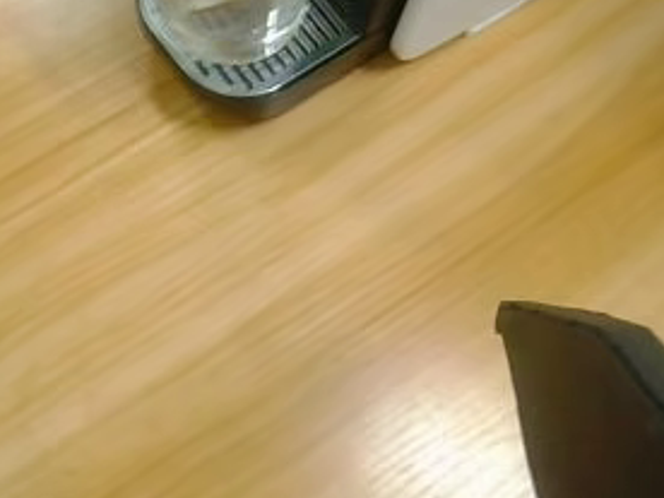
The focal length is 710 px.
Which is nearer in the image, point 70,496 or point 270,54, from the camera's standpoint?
point 70,496

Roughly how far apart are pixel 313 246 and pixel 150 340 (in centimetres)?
8.4

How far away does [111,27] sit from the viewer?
1.135ft

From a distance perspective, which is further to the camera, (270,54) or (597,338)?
(270,54)

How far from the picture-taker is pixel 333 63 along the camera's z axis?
340mm

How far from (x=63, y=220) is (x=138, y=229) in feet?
0.105

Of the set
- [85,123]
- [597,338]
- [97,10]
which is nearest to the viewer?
[597,338]

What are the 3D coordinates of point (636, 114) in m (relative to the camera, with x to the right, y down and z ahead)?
(0.144, -0.061, 0.388)

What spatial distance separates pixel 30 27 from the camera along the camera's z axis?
0.336 m

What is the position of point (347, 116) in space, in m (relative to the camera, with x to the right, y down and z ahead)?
(0.006, -0.059, 0.353)

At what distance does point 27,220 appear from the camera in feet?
0.979

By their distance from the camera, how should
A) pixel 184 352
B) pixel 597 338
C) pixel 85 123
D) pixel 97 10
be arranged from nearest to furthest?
pixel 597 338 < pixel 184 352 < pixel 85 123 < pixel 97 10

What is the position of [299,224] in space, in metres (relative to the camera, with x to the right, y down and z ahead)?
(-0.015, -0.010, 0.325)

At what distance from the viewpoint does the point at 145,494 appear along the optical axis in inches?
10.29

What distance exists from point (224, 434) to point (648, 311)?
199 mm

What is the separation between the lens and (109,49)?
34.1cm

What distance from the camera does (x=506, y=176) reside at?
0.358 m

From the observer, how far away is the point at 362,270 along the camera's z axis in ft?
1.057

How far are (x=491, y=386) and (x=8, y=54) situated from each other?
0.260 m

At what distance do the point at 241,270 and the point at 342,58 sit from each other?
0.104 m

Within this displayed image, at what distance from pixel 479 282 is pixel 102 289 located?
0.165 metres

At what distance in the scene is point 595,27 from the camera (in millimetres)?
405
